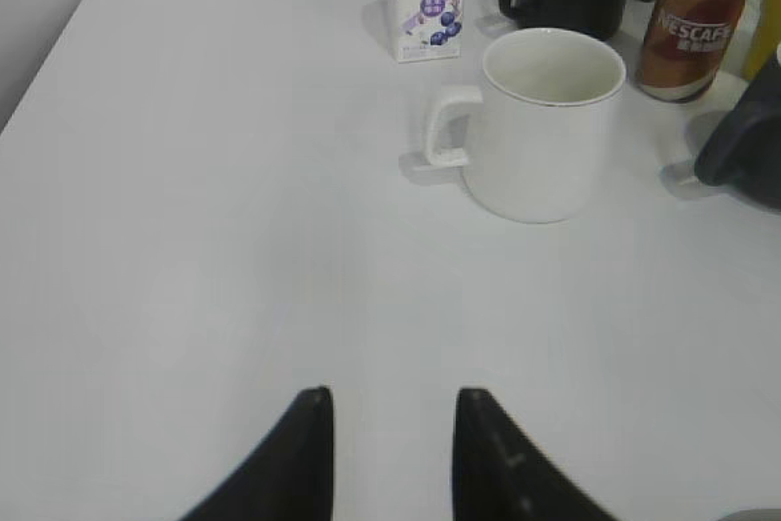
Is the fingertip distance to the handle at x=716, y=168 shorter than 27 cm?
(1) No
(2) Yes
(1) No
